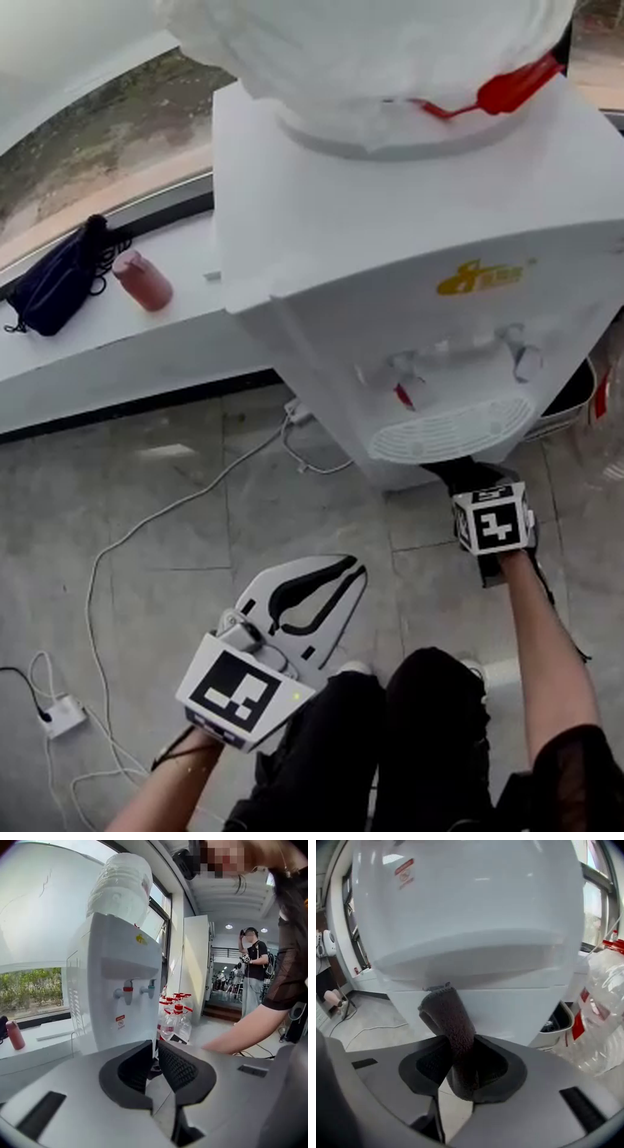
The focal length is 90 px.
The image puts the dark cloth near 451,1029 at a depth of 8.8 cm.
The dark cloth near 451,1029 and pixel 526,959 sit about 11.2 cm from each other.
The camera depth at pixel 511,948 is 9.0 cm.
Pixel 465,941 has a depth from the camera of 9.6 cm.
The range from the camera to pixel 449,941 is 9.8 cm.
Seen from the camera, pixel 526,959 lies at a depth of 9.2 cm.
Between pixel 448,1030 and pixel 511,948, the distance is 11.1 cm.
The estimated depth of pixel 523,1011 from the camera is 12.6 cm.
